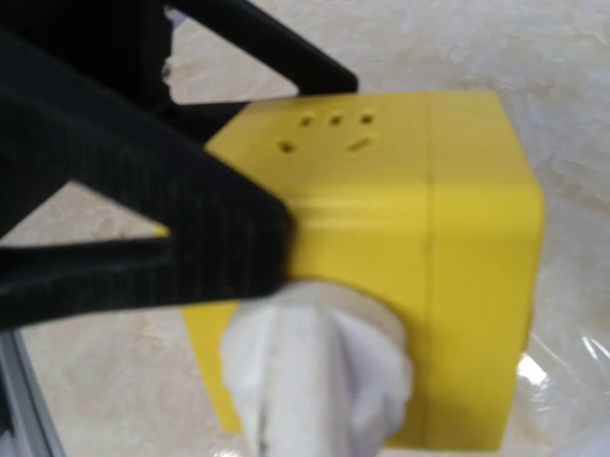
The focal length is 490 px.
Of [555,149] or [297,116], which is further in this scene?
[555,149]

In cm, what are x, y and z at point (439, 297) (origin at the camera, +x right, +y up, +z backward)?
(2.0, -1.0, -6.9)

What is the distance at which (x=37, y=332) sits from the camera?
0.421 metres

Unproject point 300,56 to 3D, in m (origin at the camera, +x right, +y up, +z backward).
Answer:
(0.000, 0.042, -0.115)

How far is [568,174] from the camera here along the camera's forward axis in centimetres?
26.8

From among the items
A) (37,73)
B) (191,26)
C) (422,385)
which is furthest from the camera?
(191,26)

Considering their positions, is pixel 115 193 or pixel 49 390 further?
pixel 49 390

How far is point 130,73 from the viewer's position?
0.429 feet

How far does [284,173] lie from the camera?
7.8cm

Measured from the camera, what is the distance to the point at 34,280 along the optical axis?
0.072 metres

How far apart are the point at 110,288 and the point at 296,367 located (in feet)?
0.102

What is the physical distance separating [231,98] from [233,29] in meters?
0.340

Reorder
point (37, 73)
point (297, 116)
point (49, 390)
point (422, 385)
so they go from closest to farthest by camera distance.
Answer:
point (37, 73) < point (422, 385) < point (297, 116) < point (49, 390)

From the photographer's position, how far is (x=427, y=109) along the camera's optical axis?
94mm

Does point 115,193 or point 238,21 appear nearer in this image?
point 115,193

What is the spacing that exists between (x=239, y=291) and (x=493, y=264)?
36 mm

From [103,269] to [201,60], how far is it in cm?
47.5

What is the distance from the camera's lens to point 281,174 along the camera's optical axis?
0.077m

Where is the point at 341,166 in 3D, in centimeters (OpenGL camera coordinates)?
(0.7, 1.0, -7.7)

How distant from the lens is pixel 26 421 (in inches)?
14.80

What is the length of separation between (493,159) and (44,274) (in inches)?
2.85

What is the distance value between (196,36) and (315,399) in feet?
1.763

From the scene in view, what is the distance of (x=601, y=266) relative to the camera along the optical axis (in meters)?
0.237
